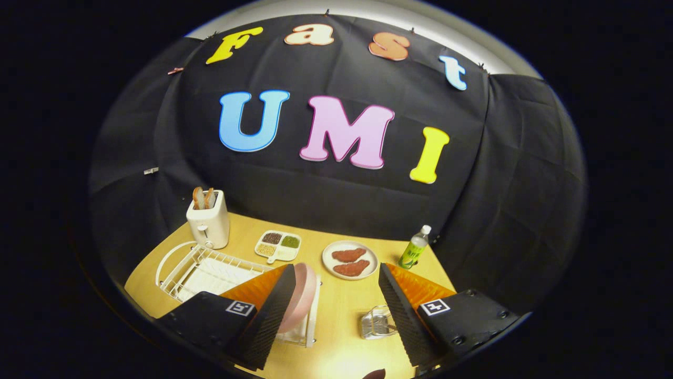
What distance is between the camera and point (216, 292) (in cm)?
30.2

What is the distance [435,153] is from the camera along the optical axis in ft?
2.312

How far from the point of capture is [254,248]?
0.514m

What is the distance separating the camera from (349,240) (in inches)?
25.05

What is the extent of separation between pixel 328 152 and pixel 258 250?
0.493 m

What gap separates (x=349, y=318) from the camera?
13.44 inches

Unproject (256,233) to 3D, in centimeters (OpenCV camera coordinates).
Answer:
(-33.2, 16.6, 60.5)

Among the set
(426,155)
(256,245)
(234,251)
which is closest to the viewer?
(234,251)

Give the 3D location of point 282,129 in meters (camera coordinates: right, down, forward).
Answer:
(-0.228, -0.299, 0.602)

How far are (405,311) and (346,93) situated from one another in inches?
28.85

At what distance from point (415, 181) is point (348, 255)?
1.590 feet

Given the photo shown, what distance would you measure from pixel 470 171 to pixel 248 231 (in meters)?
1.160

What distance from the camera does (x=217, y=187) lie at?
0.664 m

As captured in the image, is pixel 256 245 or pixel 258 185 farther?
pixel 258 185

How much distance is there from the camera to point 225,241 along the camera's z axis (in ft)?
1.566

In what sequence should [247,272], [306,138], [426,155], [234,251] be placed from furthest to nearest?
[426,155]
[306,138]
[234,251]
[247,272]

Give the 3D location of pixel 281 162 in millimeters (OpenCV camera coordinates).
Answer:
(-240, -156, 657)

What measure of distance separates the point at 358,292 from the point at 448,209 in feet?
2.424

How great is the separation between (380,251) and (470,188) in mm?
673

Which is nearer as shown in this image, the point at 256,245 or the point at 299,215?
the point at 256,245

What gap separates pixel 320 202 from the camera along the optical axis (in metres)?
0.746

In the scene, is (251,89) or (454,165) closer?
(251,89)

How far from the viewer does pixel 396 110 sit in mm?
612
